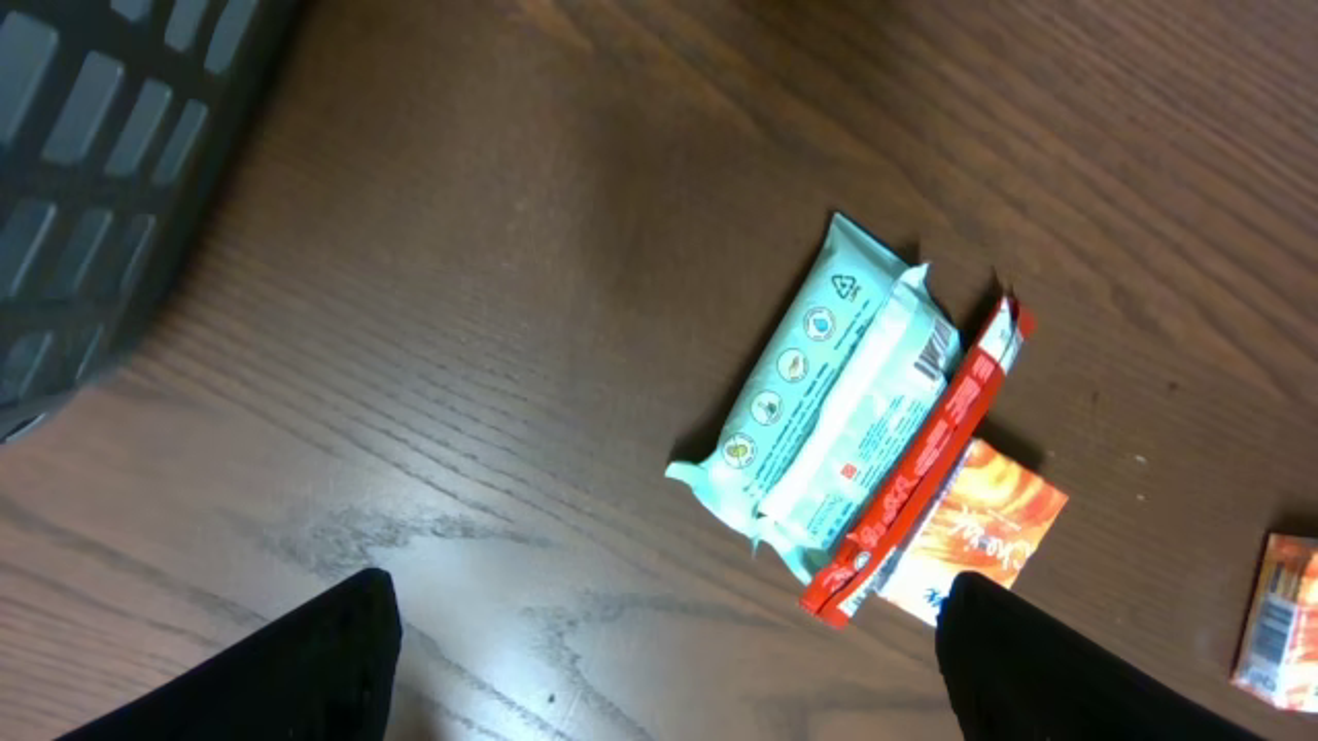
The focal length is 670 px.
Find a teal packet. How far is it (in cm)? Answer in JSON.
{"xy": [845, 387], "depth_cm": 25.3}
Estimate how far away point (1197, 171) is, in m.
0.289
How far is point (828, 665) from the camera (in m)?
0.291
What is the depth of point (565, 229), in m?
0.259
